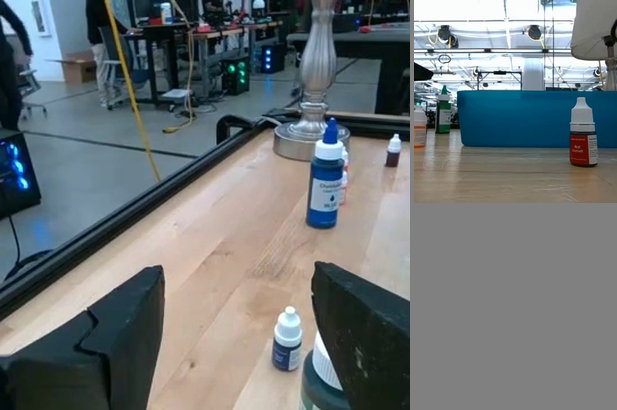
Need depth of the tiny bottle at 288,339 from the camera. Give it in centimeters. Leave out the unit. 23.5
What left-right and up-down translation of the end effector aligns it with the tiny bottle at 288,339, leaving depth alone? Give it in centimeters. 4.6 to the right, then 10.4 down
